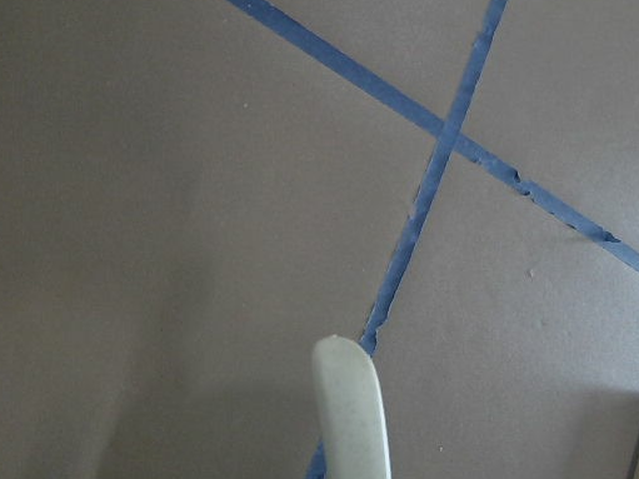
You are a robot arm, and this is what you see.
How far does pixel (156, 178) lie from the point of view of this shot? 23.3 centimeters.
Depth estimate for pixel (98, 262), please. 22.4 centimeters.
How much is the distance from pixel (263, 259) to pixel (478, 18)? 16.9 centimeters.
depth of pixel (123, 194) 22.7 centimeters.
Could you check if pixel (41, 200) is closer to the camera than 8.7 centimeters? No.
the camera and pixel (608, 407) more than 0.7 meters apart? No.
